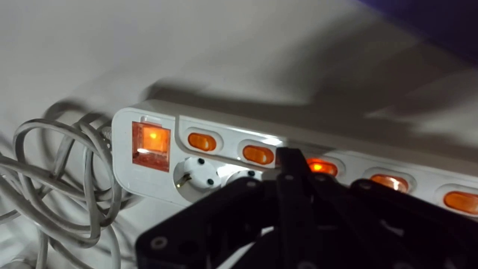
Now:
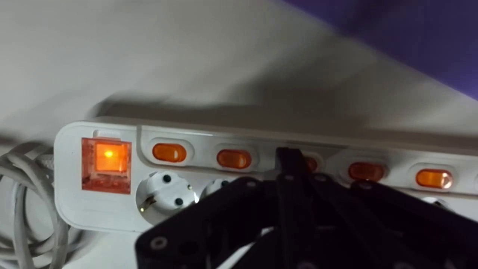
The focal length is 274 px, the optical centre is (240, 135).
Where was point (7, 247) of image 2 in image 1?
[80, 190]
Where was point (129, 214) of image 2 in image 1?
[167, 188]
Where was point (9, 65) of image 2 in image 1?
[80, 47]
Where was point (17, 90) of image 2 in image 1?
[86, 69]
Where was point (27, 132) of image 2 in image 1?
[93, 104]
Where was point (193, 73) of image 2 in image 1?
[230, 65]
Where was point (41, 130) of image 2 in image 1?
[104, 103]
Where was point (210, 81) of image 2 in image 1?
[245, 75]
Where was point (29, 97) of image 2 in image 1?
[95, 75]
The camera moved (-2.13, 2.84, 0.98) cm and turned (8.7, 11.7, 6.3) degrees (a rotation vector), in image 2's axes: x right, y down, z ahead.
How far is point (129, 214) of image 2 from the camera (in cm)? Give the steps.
Match in image 1: (167, 188)
Lens distortion: small
With the camera's turn undone = (167, 188) rotated by (-8.7, -11.7, -6.3) degrees = (107, 251)
Parallax in y = 251 - 214 = 37 px
Pixels from centre = 251 - 135 = 116 px
Depth = (focal length * move down - pixels from centre * move ahead) / parallax = (274 * 2.84 - 116 * 0.98) / 37 = (778.16 - 113.68) / 37 = 664.48 / 37 = 18.0 cm
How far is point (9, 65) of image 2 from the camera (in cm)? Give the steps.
Match in image 1: (80, 47)
Lens distortion: small
With the camera's turn undone = (80, 47) rotated by (-8.7, -11.7, -6.3) degrees = (-7, 104)
Parallax in y = 104 - 65 = 39 px
Pixels from centre = 104 - 135 = -31 px
Depth = (focal length * move down - pixels from centre * move ahead) / parallax = (274 * 2.84 - (-31) * 0.98) / 39 = (778.16 - (-30.38)) / 39 = 808.54 / 39 = 20.7 cm
